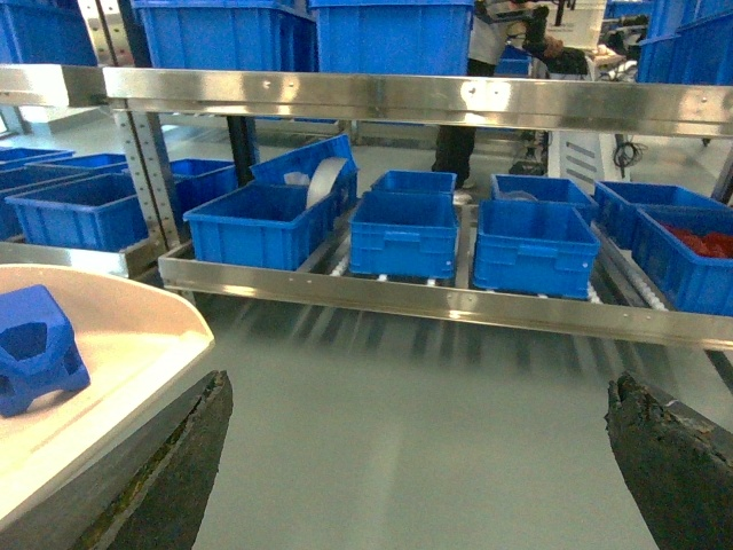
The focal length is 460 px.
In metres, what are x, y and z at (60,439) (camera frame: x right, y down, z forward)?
(-0.164, 0.081, 0.237)

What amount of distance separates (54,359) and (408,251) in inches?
44.73

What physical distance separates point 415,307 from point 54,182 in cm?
147.0

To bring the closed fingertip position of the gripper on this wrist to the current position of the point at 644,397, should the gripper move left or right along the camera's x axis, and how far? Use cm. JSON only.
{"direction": "right", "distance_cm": 4.6}

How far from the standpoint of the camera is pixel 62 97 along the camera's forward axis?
1201 mm

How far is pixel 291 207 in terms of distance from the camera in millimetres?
1773

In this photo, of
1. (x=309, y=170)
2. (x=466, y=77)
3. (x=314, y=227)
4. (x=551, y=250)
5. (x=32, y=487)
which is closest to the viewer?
(x=32, y=487)

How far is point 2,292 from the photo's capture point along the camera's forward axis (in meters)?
0.311

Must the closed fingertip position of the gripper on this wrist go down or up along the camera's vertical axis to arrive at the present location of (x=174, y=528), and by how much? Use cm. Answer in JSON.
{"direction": "down", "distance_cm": 1.9}

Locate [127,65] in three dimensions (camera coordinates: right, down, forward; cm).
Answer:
(-68.1, -60.7, 125.2)

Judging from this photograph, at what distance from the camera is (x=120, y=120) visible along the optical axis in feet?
4.376

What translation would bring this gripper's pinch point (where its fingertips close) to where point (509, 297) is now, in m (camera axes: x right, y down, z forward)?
(0.355, 0.010, 1.135)

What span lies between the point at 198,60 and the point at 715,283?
1427mm

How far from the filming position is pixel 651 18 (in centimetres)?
148.1

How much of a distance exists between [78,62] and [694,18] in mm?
1790

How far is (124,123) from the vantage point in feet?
4.373

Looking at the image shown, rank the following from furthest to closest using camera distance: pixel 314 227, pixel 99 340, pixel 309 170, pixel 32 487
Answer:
pixel 309 170 > pixel 314 227 > pixel 99 340 > pixel 32 487

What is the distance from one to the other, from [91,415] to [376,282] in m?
1.056

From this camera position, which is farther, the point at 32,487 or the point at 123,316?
the point at 123,316

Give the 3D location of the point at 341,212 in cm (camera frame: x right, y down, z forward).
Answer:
(-13.3, -29.7, 187.8)

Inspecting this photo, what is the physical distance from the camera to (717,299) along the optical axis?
1.191 metres

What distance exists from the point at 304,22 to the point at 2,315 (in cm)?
117.4

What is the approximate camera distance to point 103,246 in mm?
1471

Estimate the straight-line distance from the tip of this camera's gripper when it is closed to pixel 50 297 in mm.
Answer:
288

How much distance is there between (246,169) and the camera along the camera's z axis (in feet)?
6.623

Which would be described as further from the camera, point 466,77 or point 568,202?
point 568,202
